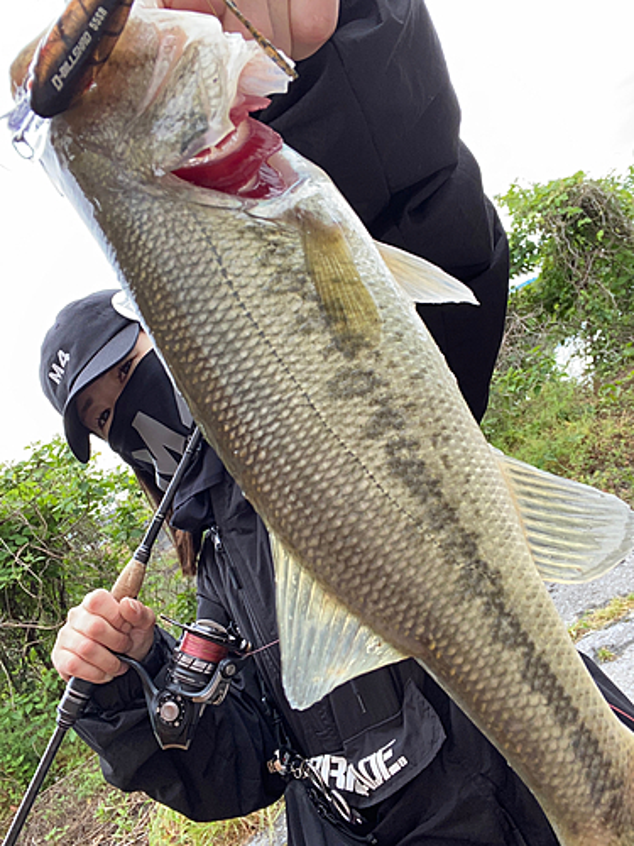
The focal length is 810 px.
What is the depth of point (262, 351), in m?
0.548
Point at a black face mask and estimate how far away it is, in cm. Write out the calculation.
Location: (151, 422)
Opposite edges: (147, 354), (161, 489)
Apparent span = √((161 - 147)² + (489 - 354)²) = 136 px
Actual span ≈ 15.1 cm
Distance from the camera = focal length · actual span / apparent span = 810 · 15.1 / 136 = 89.9 cm
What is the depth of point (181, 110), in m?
0.549
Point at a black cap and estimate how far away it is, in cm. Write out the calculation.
Location: (85, 354)
Opposite edges: (68, 444), (110, 290)
Apparent span = √((110 - 68)² + (444 - 290)²) = 160 px
Actual span ≈ 17.9 cm
Distance from the camera = focal length · actual span / apparent span = 810 · 17.9 / 160 = 90.6 cm
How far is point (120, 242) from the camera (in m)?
0.565
